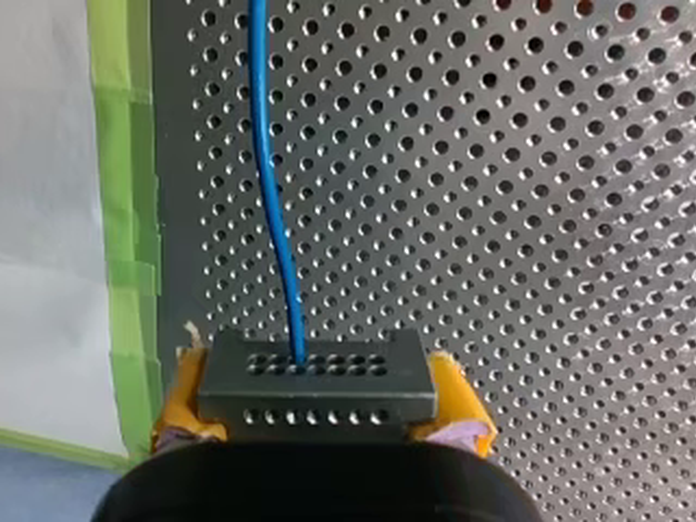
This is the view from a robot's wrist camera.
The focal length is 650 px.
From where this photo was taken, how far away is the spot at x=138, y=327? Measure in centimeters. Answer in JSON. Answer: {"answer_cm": 50.5}
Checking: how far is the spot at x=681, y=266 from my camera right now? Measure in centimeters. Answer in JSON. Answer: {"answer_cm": 40.4}
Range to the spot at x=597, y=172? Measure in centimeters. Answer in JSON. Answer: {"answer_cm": 38.4}
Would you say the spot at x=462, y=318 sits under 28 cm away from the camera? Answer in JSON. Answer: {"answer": false}
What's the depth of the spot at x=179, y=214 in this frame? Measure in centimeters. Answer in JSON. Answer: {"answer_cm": 44.6}
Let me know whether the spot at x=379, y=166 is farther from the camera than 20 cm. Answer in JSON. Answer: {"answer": true}
